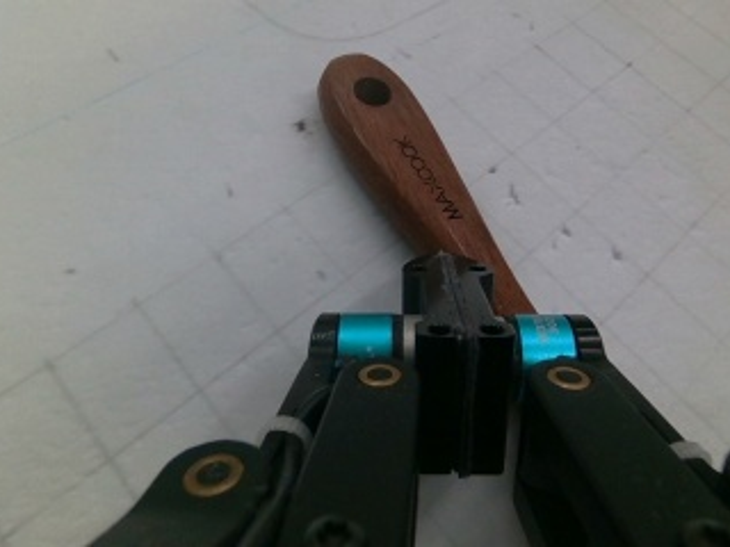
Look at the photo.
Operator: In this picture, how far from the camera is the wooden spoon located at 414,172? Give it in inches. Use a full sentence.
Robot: The distance from the camera to the wooden spoon located at 414,172 is 3.9 in.
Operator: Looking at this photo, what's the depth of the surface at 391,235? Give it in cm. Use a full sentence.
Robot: The range from the camera to the surface at 391,235 is 12.2 cm.
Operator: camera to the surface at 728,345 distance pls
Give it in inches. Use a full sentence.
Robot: From the viewpoint of this photo, the surface at 728,345 is 4.5 in away.
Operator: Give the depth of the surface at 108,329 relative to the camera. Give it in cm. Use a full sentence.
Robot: Seen from the camera, the surface at 108,329 lies at a depth of 10.8 cm.
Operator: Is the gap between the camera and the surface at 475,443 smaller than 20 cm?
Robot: yes
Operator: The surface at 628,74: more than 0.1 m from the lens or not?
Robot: yes
